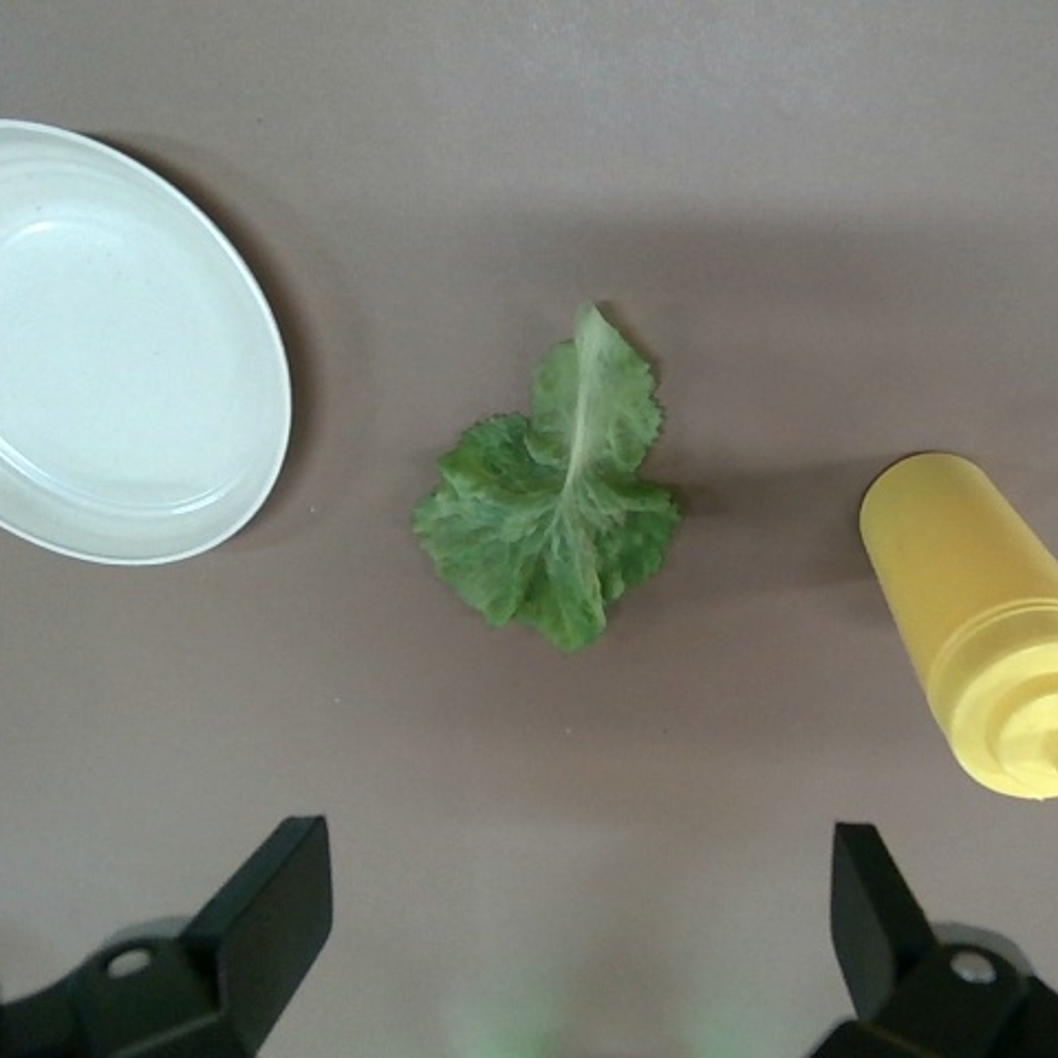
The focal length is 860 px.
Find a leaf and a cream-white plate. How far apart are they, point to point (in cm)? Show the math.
Leaf: pixel (541, 523), depth ~ 40.8 cm
Cream-white plate: pixel (115, 408), depth ~ 40.5 cm
Offset across the image ~ 21.1 cm
Depth offset = 40.8 - 40.5 = 0.3 cm
Straight-line distance = sqrt(offset across the image**2 + depth offset**2) = sqrt(21.1**2 + 0.3**2) = 21.1 cm
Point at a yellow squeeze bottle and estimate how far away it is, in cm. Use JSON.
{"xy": [1030, 682], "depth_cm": 25.7}
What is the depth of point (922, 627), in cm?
30.6
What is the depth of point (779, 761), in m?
0.482
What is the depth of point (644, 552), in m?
0.419
